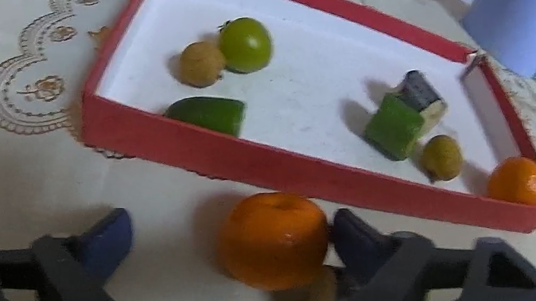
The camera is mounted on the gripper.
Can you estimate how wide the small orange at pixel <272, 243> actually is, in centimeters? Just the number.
4.2
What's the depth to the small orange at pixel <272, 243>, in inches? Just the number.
5.5
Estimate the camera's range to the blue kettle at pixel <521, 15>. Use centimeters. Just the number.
43.9
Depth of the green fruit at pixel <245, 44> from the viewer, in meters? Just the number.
0.243
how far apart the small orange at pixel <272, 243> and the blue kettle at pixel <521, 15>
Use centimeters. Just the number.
52.7
